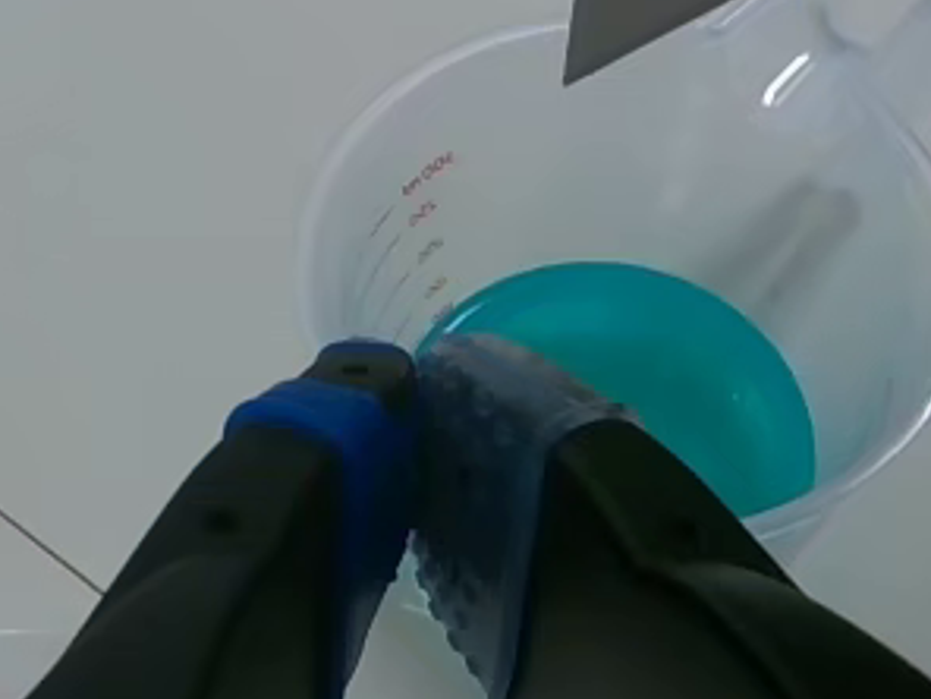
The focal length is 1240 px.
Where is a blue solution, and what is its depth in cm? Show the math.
Pixel: (646, 335)
Edge pixels: (496, 284), (812, 448)
Apparent size = sqrt((812 - 496)**2 + (448 - 284)**2) = 356 px
Real size ~ 6.8 cm
Distance = focal length * real size / apparent size = 1240 * 6.8 / 356 = 23.7 cm
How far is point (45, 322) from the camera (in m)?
0.303
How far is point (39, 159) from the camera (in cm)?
32.9
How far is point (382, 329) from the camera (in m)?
0.229
